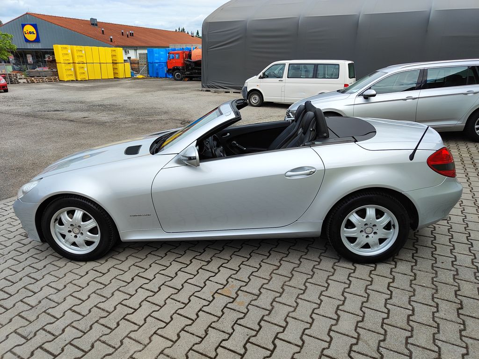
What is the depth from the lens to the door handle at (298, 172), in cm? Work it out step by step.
Opposite edges: (284, 174), (316, 170)
Actual size across the line of sight ≈ 23.8 cm
Size in pixels = √((316 - 284)² + (174 - 170)²) = 32 px
Focal length ≈ 320 px
Depth = focal length × actual size / size in pixels = 320 × 23.8 / 32 = 238.0 cm
